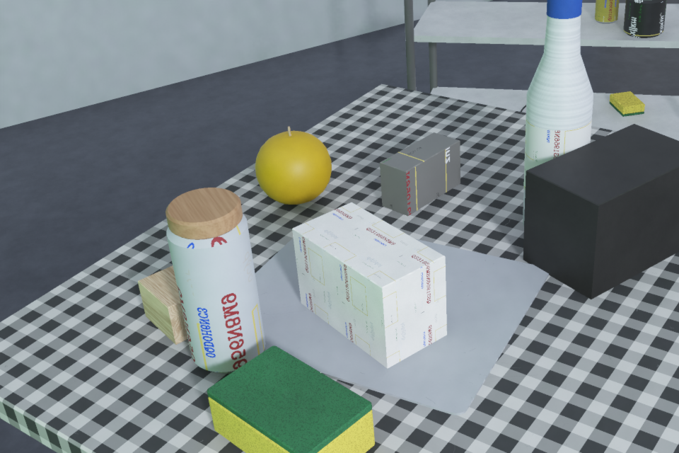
the surface at (185, 359) distance from lens: 766 mm.
camera depth of the surface at (338, 400): 647 mm.
estimated 3D distance, the surface at (338, 400) to the sponge located at (289, 408): 35 mm.
the sponge located at (289, 408) camera distance: 643 mm.
farther from camera (the surface at (280, 233) vs the surface at (434, 256)): The surface at (280, 233).
line length the box located at (420, 173) to the surface at (185, 359): 316 mm.
deeper of the surface at (431, 120) and the surface at (449, 178): The surface at (431, 120).
line length the surface at (247, 192) to the surface at (434, 256): 346 mm.
